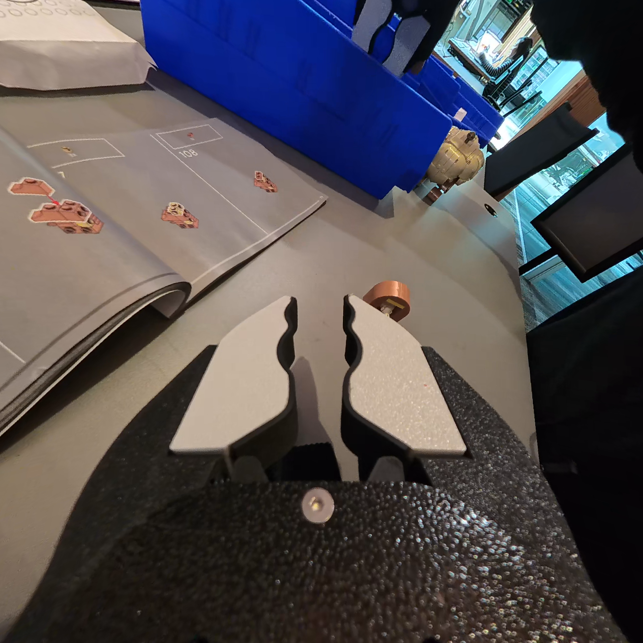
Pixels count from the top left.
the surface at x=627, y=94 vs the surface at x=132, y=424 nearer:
The surface at x=132, y=424.
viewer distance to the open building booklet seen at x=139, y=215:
162 millimeters.
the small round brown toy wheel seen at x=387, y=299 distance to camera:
207 millimeters.
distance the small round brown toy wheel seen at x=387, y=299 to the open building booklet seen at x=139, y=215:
173 millimeters.
